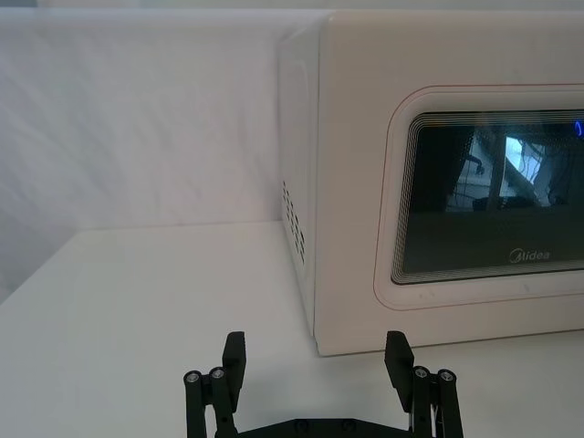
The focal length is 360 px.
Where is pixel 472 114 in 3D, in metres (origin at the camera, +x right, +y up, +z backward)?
(0.108, 0.064, -0.218)

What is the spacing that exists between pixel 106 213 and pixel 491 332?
512mm

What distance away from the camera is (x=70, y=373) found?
0.290 m

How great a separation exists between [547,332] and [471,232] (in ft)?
0.429

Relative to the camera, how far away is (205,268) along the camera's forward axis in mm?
436

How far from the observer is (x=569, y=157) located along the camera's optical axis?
24.4 centimetres

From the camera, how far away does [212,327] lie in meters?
0.343

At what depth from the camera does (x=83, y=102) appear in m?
0.469

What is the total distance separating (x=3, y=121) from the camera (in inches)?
18.45

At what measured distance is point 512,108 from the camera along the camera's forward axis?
0.219 m

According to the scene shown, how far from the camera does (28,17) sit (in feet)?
1.400

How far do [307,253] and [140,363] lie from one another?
169 millimetres

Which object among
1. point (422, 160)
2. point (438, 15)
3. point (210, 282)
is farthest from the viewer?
point (210, 282)

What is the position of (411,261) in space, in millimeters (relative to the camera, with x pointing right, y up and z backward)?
(83, -30, -260)

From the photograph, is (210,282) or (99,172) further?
(99,172)

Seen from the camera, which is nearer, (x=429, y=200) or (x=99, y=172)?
(x=429, y=200)

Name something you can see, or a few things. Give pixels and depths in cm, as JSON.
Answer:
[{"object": "wrinkled white cloth backdrop", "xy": [147, 119], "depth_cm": 48.6}]

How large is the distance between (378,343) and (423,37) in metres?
0.218
